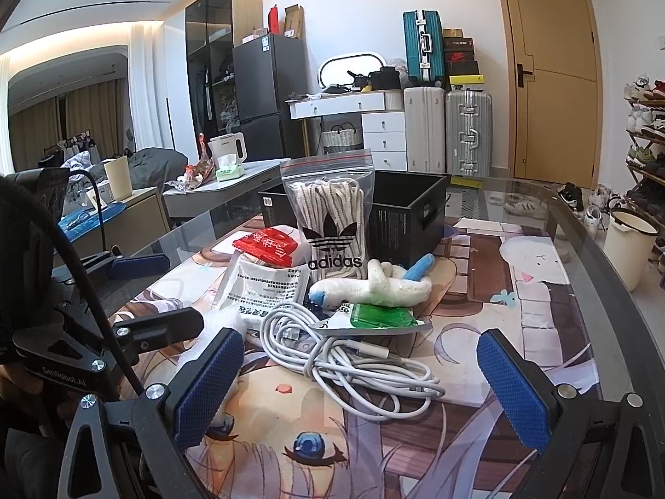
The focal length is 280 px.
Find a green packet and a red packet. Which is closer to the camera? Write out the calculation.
Green packet: pixel (382, 316), depth ≈ 17.4 cm
Red packet: pixel (267, 245), depth ≈ 23.1 cm
Comparison: 17.4 < 23.1
Closer: green packet
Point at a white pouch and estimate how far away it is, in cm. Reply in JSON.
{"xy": [265, 289], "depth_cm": 22.6}
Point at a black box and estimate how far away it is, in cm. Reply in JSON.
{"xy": [407, 215], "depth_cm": 21.9}
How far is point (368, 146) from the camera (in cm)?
216.3
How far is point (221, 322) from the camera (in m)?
0.19
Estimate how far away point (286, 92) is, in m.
2.20
